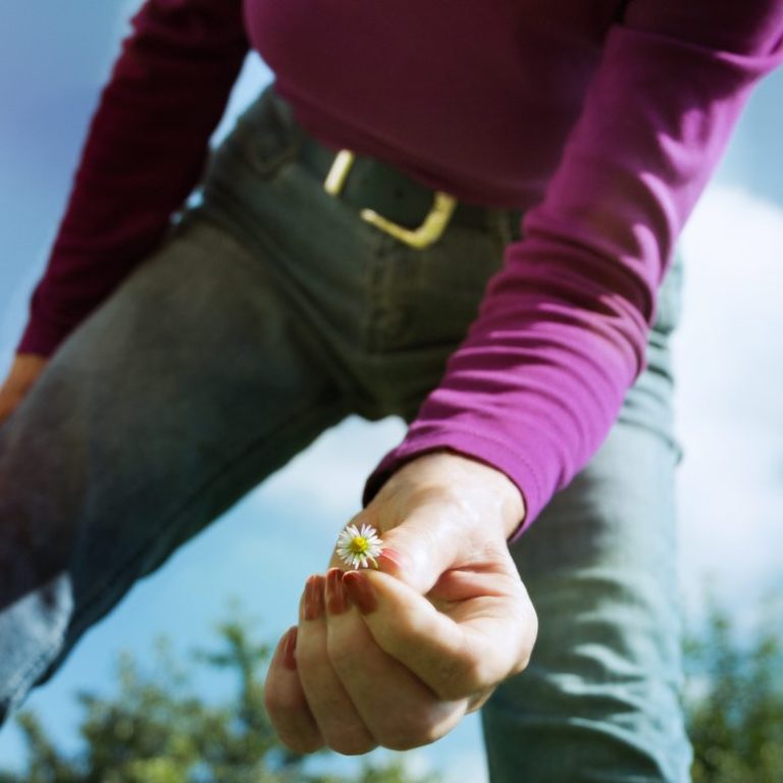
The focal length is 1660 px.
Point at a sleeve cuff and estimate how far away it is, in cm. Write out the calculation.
Position in the image: (472, 451)
Endpoints: (388, 453), (539, 481)
Size in the image = sqrt((539 - 388)^2 + (481 - 453)^2) = 154 px
True size: about 6.8 cm
Depth = focal length * true size / size in the image = 1660 * 6.8 / 154 = 73.3 cm
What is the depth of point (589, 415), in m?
0.785
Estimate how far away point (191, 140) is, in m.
1.116
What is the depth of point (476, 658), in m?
0.634
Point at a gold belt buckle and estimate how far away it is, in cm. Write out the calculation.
Position in the image: (385, 224)
Endpoints: (326, 174), (442, 231)
Size in the image = sqrt((442 - 326)^2 + (231 - 174)^2) = 129 px
True size: about 7.7 cm
Depth = focal length * true size / size in the image = 1660 * 7.7 / 129 = 99.1 cm
